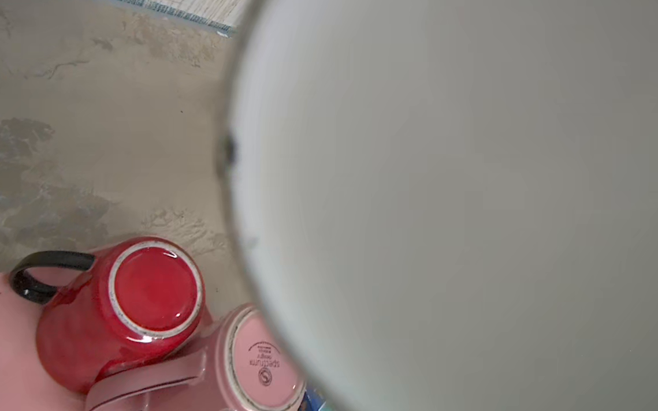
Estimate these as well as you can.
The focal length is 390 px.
Give the depth of point 15,41 relative to the camera. -> Point 15,41 lies at roughly 41.6 centimeters from the camera.
Give an estimate of the distance between point 115,159 and point 117,97. -> The segment joining point 115,159 and point 117,97 has a length of 8.6 centimeters.
Which of point 49,54 and point 67,396 is at the greater distance from the camera? -> Comparing point 49,54 with point 67,396, the object at greater depth is point 49,54.
